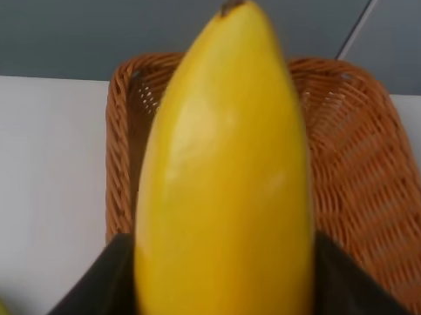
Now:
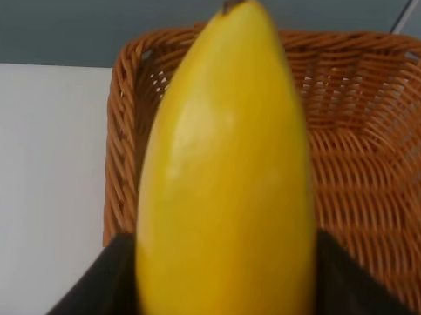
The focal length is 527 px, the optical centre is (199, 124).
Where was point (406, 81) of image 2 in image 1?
[343, 96]
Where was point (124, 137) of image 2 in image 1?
[120, 140]
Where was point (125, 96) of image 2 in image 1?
[119, 107]
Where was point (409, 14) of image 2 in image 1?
[355, 37]
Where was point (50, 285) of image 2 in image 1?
[57, 260]
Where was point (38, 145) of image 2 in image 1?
[44, 147]
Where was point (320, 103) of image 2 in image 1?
hidden
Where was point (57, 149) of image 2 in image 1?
[60, 150]
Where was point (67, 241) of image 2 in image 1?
[70, 225]
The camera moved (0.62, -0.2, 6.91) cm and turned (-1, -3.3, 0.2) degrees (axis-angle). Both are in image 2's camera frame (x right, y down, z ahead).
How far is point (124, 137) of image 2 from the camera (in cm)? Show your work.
In image 1: (120, 140)
Lens distortion: small
With the camera's turn undone = (120, 140) rotated by (1, 3.3, -0.2) degrees = (151, 131)
Shift in x = 151 − 124 = 27 px
Pixels from centre = 151 − 199 = -48 px
Depth = (focal length × move right − pixels from centre × move ahead) / shift = (527 × 0.62 − (-48) × 6.91) / 27 = (326.74 − (-331.68)) / 27 = 658.42 / 27 = 24.4 cm
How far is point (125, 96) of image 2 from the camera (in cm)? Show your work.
In image 1: (119, 107)
Lens distortion: small
With the camera's turn undone = (119, 107) rotated by (1, 3.3, -0.2) degrees = (150, 98)
Shift in x = 150 − 125 = 25 px
Pixels from centre = 150 − 199 = -49 px
Depth = (focal length × move right − pixels from centre × move ahead) / shift = (527 × 0.62 − (-49) × 6.91) / 25 = (326.74 − (-338.59)) / 25 = 665.33 / 25 = 26.6 cm
